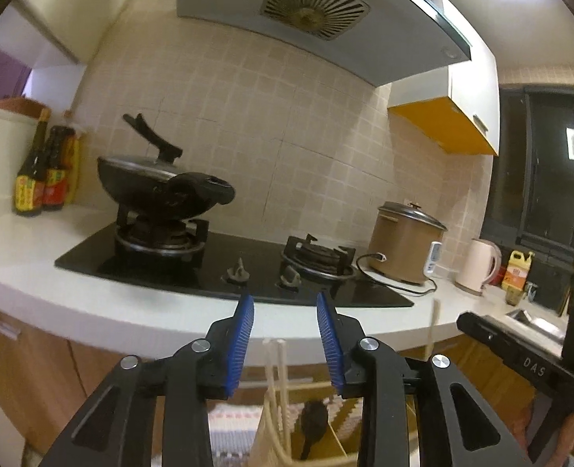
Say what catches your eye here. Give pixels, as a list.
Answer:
- dark spoon (313, 415)
- beige utensil holder (310, 463)
- white countertop (50, 263)

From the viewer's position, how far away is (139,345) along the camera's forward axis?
0.726ft

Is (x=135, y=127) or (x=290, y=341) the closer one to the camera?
(x=290, y=341)

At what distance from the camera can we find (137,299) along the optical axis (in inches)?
10.19

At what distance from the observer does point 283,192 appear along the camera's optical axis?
86.7cm

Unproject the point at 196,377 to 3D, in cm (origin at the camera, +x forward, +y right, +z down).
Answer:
(6.4, -2.9, 4.6)

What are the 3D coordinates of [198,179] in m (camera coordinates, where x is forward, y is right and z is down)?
(0.233, -0.091, -0.055)

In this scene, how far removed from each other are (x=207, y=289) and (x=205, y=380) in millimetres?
297

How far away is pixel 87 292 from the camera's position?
22.4cm

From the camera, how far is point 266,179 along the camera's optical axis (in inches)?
32.86

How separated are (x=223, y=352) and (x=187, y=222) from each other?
0.514m

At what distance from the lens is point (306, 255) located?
2.042 ft

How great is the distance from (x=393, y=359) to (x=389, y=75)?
1044mm

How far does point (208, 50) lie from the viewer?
0.645 metres

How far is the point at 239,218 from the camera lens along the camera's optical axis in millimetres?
834

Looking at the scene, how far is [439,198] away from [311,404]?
1365 millimetres

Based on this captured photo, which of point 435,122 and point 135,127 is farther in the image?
point 435,122

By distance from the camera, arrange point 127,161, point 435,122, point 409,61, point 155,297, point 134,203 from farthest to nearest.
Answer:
point 435,122, point 409,61, point 134,203, point 127,161, point 155,297
